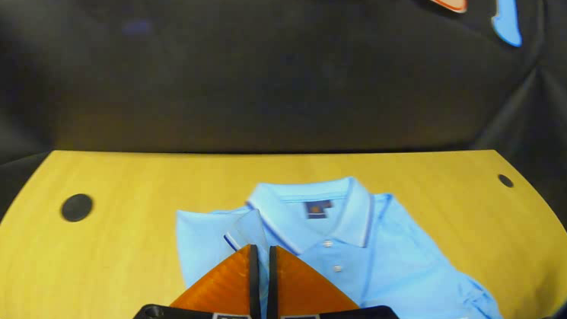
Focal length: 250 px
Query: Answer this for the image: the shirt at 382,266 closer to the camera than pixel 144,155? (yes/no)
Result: Yes
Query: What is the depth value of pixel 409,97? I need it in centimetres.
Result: 33.9
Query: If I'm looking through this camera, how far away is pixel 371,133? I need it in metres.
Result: 0.371
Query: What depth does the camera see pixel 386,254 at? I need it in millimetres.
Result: 235
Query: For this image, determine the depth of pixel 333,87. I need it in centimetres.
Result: 31.0
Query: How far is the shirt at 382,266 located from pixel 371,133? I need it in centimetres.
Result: 23.4
